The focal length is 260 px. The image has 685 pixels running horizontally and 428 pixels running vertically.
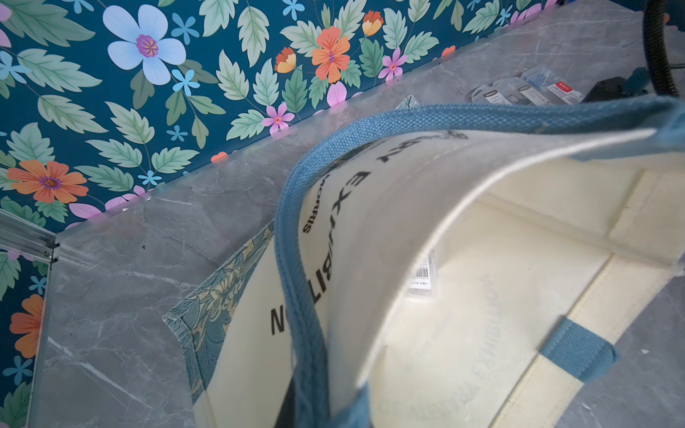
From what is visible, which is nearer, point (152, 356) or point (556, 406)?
point (556, 406)

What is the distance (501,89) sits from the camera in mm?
474

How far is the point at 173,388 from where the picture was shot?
11.68 inches

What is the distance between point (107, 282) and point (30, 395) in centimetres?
15.2

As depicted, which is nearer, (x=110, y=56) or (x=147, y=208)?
(x=110, y=56)

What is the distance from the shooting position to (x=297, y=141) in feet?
1.538

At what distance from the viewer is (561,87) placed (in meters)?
0.456

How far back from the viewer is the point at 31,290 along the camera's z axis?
383mm

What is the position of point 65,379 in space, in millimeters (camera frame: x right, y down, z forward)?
(-370, 207, 313)

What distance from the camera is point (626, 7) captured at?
0.544 meters

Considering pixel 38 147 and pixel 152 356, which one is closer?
pixel 152 356

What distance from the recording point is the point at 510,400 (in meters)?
0.231

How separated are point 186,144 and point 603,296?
1.871ft

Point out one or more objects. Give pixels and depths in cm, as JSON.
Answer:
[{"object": "canvas bag", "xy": [469, 306], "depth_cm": 25.7}]

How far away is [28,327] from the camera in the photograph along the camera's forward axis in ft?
1.185

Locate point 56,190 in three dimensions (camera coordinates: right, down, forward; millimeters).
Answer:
(-470, -37, 392)

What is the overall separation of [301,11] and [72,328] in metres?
0.554

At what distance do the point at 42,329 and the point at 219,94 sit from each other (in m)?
0.431
